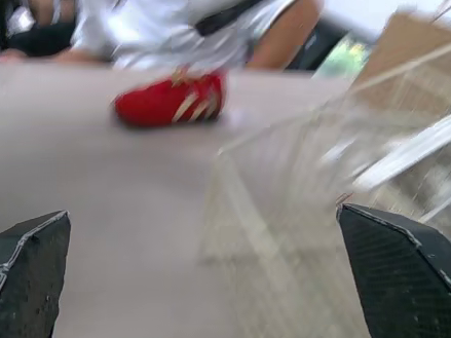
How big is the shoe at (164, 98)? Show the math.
Physical size ≈ 14.3 cm
Opposite edges: (114, 105), (223, 92)
Size in the image = √((223 - 114)² + (105 - 92)²) = 110 px
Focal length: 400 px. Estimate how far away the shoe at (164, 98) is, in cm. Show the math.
Distance = focal length × physical size / size in the image = 400 × 14.3 / 110 = 52.0 cm
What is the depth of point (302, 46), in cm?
87.0
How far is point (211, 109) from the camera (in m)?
0.531
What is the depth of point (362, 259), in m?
0.091
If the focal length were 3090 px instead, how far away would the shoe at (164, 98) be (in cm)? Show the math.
Distance = focal length × physical size / size in the image = 3090 × 14.3 / 110 = 401.7 cm
